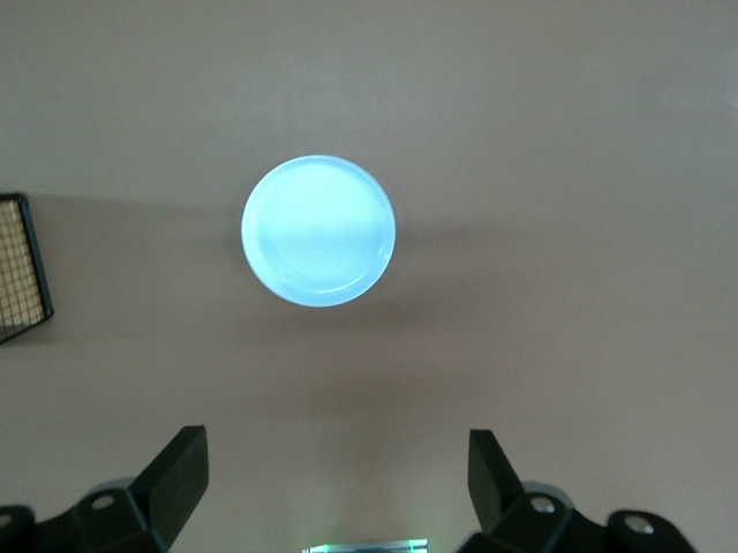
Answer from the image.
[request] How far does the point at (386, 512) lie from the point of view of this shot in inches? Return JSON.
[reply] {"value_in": 26.7}
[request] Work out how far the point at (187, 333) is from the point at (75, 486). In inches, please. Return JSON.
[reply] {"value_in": 11.7}
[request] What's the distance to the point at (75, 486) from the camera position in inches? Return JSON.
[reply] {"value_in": 25.1}
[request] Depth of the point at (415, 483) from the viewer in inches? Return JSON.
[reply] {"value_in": 26.3}
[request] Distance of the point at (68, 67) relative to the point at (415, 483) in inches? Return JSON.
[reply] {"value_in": 27.7}
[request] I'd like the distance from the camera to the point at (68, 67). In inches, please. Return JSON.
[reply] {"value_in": 19.6}
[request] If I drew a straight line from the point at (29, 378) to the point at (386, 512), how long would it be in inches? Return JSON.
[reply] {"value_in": 21.2}
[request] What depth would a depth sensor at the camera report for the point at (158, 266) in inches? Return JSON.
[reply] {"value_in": 22.2}
